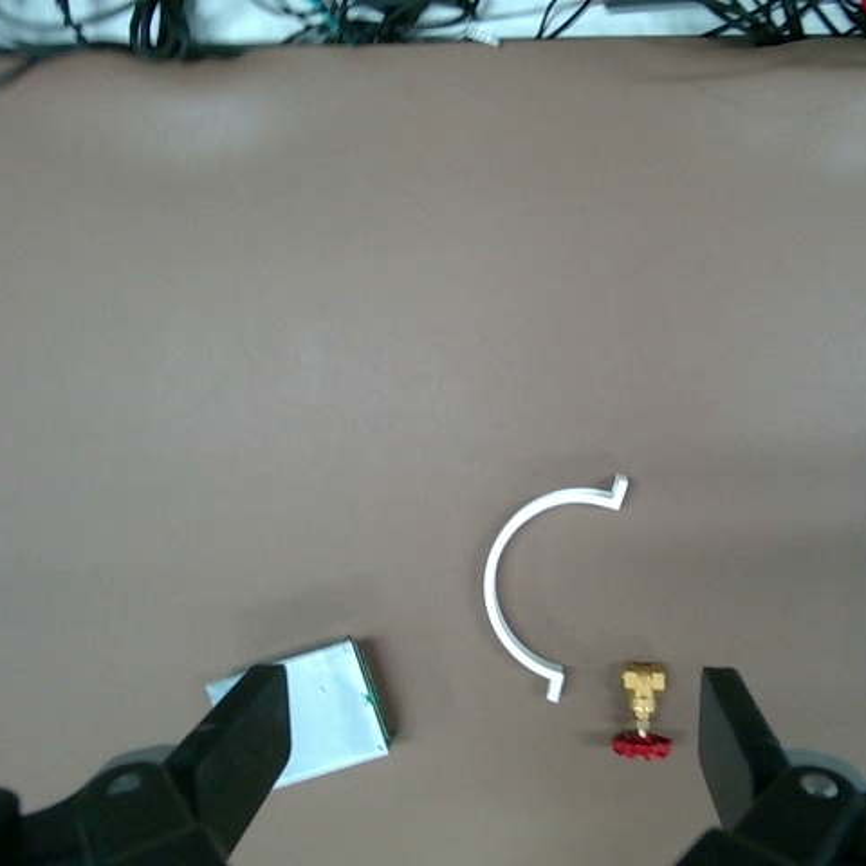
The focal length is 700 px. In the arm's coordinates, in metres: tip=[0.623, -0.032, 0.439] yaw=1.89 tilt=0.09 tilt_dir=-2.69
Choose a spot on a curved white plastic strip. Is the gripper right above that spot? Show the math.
Curved white plastic strip: pixel (610, 500)
Spot straight below the gripper: (534, 516)
Gap right in the image ~ 0.065 m
Gap up in the image ~ 0.013 m
Image right, in the arm's axes = (cos(yaw), sin(yaw)) = (cos(1.89), sin(1.89)) = (-0.314, 0.949)
Image up, in the arm's axes = (-sin(yaw), cos(yaw)) = (-0.949, -0.314)
Move = gap right * image right + gap up * image up = 0.065 * (-0.314, 0.949) + 0.013 * (-0.949, -0.314) = (-0.033, 0.058) m
Target = tip + move = (0.623, -0.032) + (-0.033, 0.058) = (0.590, 0.026) m
Distance to move = sqrt((-0.033)**2 + 0.058**2) = 0.067 m
Lined up (within 0.02 m)? 0.067 >= 0.02, so no
